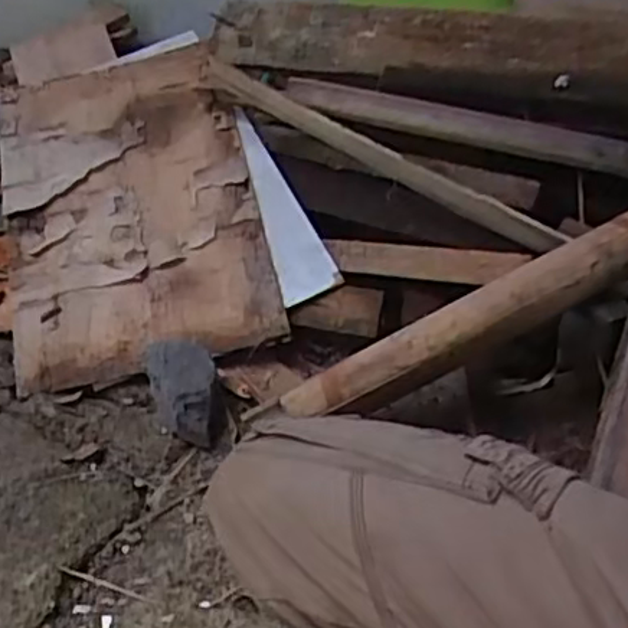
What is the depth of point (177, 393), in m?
0.878
